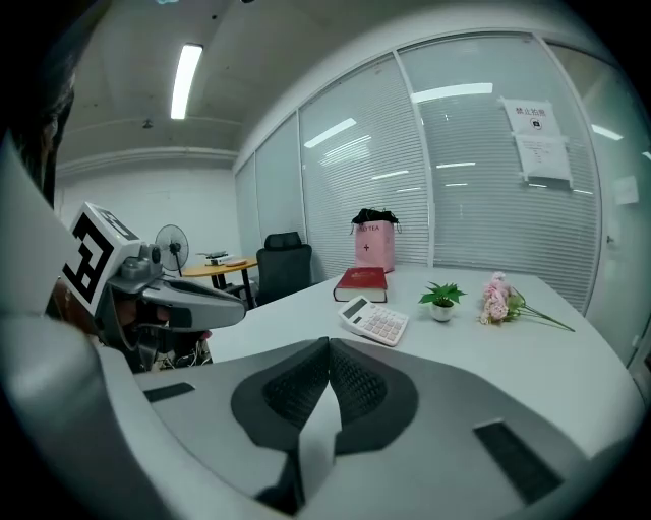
- Which is nearer to us in this shot, the calculator at (x=374, y=321) or the point at (x=228, y=165)? Answer in a sentence.
- That would be the calculator at (x=374, y=321).
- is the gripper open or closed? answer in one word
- closed
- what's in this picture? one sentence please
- a fisheye view from a gripper over a white desk with a pink bag, a red book, a calculator, a small potted plant and some pink flowers, in an office with glass walls and blinds.
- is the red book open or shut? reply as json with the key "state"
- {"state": "shut"}
